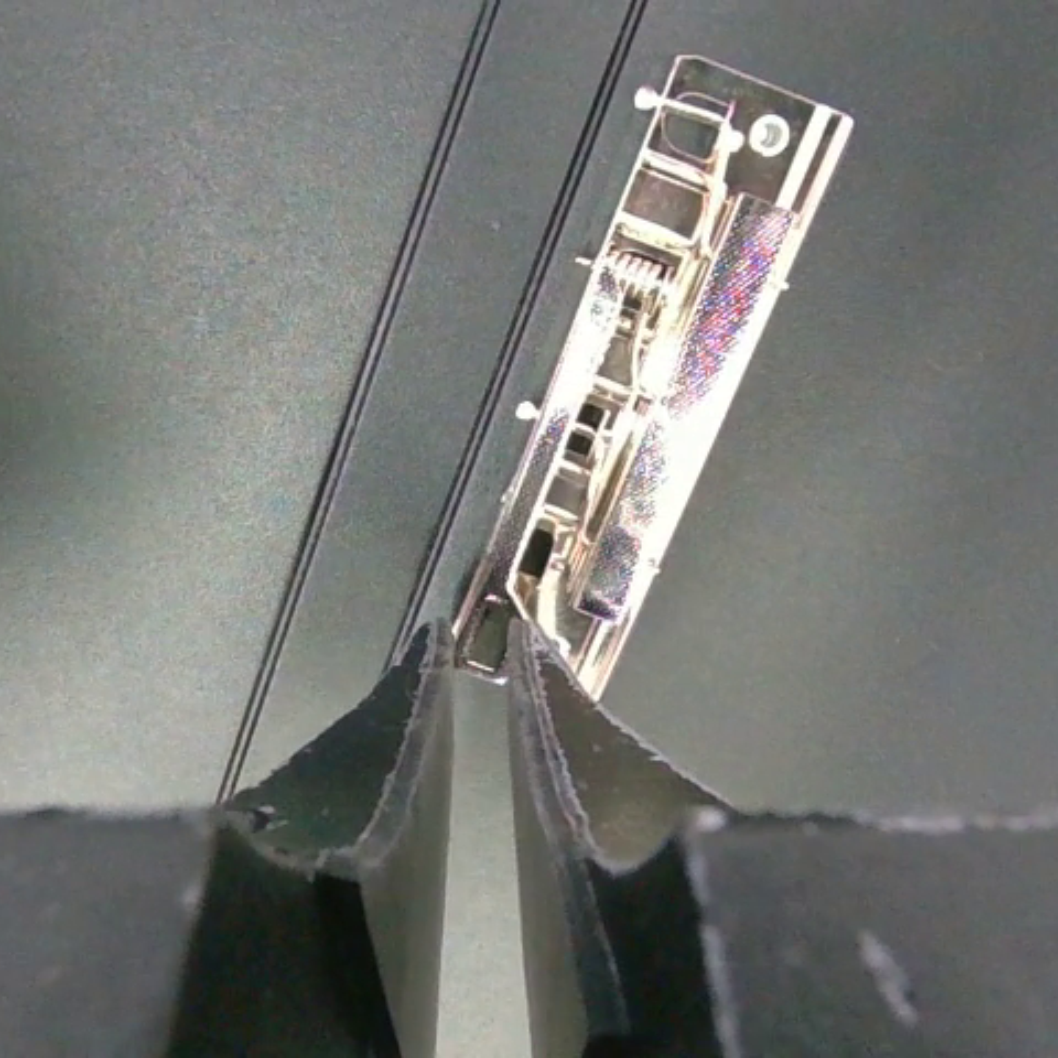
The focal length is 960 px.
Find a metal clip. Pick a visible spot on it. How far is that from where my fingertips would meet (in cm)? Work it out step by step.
Where the fingertips would meet: pixel (481, 642), depth ≈ 14.9 cm
Metal clip: pixel (743, 144), depth ≈ 14.3 cm
Forward = object depth - fingertip depth = 14.3 - 14.9 = -0.6 cm
Right of the fingertips ≈ 4.0 cm
Down from the fingertips ≈ -7.6 cm
Straight-line distance = √(forward² + right² + down²) = √((-0.6)² + 4.0² + (-7.6)²) = 8.6 cm
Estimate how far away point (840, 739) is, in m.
0.170
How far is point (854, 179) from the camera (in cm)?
14.5
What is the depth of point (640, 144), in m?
0.144
